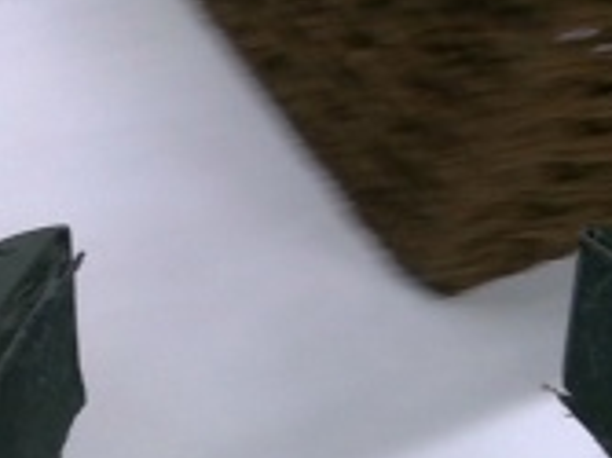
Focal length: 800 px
distance between the point at (x=463, y=122) and the point at (x=104, y=349) (centimeters) ... 9.1
estimated 3D distance, the point at (x=144, y=159) to the point at (x=316, y=386) (centimeters) ... 8.1
the point at (x=474, y=338) camera range (centimeters) ... 19.2
